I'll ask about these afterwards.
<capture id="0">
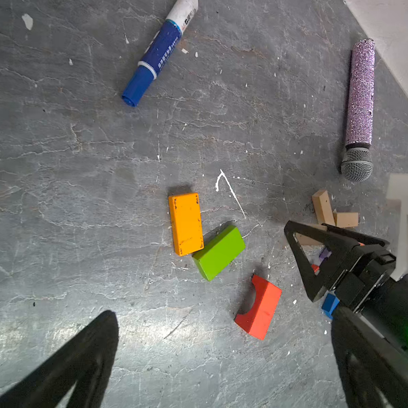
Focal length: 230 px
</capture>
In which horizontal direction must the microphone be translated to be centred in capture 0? left
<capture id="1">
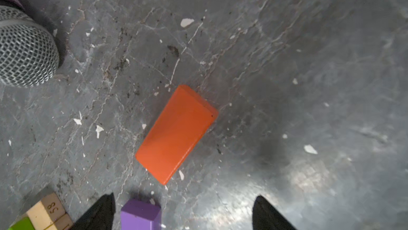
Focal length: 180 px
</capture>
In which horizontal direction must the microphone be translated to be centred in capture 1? right
